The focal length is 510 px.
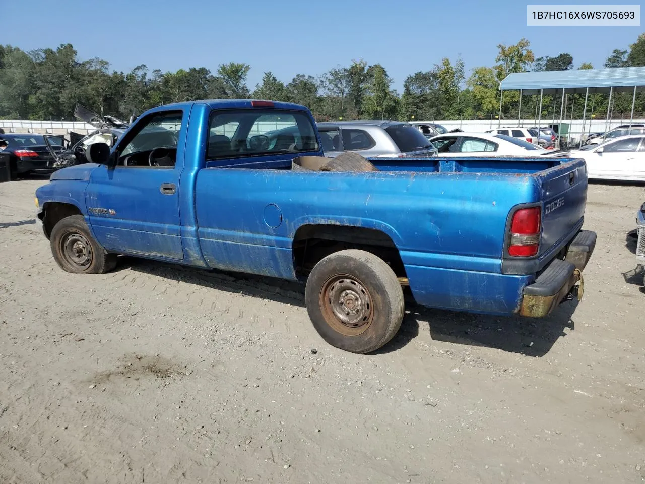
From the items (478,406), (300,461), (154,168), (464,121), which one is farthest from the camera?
(464,121)

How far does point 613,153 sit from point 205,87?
61566 mm

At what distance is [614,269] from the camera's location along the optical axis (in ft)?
20.2

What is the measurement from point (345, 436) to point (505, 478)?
902mm

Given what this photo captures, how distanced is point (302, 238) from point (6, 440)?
2.40 metres

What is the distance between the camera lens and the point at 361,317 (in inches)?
155

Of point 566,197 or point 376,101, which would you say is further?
point 376,101

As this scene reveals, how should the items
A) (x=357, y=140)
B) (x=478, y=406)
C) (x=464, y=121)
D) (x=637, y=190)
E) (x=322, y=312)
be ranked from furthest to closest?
1. (x=464, y=121)
2. (x=637, y=190)
3. (x=357, y=140)
4. (x=322, y=312)
5. (x=478, y=406)

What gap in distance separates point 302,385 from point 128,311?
90.8 inches

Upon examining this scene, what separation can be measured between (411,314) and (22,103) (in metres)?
75.7

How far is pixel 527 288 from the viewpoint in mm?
3268

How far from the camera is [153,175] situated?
4785mm

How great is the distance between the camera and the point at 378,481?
264 cm

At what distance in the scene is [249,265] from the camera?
446 cm

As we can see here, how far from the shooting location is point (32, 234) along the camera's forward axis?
8562 millimetres

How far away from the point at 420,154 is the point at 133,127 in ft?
17.7

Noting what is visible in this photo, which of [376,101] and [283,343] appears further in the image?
[376,101]

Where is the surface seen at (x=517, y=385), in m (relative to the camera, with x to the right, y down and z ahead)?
(1.37, 1.01, 3.56)

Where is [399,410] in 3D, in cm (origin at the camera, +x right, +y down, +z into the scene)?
(50, 109, 329)

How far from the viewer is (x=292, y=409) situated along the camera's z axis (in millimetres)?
3318

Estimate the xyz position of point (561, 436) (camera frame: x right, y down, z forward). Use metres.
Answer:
(1.41, 1.15, 2.99)

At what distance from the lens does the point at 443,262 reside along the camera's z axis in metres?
3.44

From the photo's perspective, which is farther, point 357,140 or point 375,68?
point 375,68
